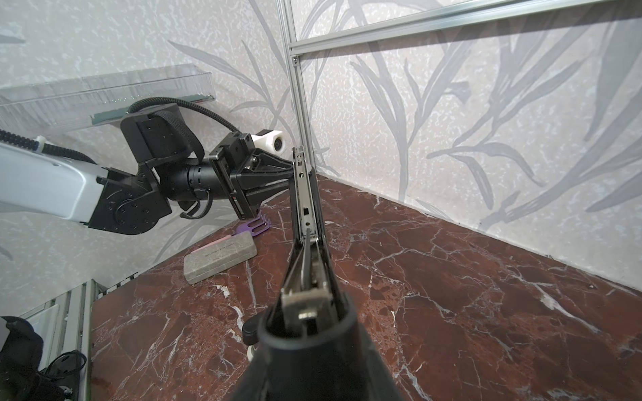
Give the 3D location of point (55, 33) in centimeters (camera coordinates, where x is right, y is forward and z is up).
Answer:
(-51.2, 42.5, 30.1)

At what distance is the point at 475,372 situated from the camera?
31.3cm

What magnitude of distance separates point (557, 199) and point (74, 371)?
88.2 centimetres

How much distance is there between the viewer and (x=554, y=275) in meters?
0.411

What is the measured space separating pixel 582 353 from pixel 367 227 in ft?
1.234

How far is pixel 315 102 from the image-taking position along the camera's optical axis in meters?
0.776

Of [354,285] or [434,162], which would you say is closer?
[354,285]

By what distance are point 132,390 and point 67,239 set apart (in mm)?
396

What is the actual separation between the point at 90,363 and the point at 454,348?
2.013 feet

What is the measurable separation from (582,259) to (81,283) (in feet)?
3.591

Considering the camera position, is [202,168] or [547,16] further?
[547,16]

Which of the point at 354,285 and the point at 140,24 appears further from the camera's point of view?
the point at 140,24

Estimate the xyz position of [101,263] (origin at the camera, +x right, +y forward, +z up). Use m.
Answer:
(-0.570, 0.570, -0.152)

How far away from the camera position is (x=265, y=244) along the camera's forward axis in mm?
581

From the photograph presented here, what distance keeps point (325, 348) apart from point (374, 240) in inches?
19.39

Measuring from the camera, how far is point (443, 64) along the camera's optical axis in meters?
0.466

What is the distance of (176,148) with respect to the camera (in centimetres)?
29.0

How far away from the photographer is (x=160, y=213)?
0.996ft

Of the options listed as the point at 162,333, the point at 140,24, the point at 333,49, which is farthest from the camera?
the point at 333,49

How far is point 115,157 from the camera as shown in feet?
1.756

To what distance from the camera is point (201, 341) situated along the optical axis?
1.299 feet

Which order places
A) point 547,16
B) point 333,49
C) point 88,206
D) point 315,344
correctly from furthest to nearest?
point 333,49, point 547,16, point 88,206, point 315,344

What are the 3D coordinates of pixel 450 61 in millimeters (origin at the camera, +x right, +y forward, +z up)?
(252, 457, 254)
